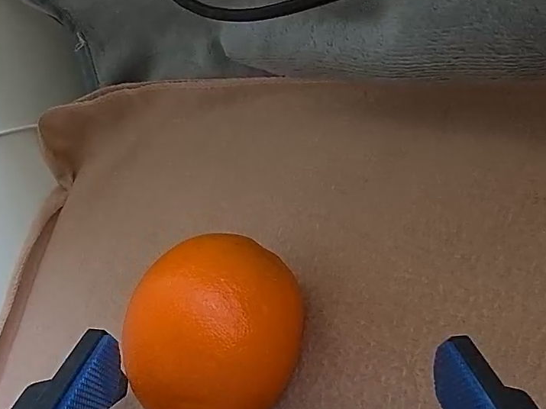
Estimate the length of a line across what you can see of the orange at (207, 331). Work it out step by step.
Real span ≈ 6.3 cm
Edge pixels: (132, 294), (292, 373)
Apparent span = √((292 - 132)² + (373 - 294)²) = 178 px
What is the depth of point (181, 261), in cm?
15.8
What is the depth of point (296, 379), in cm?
17.4
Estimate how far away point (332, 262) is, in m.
0.18
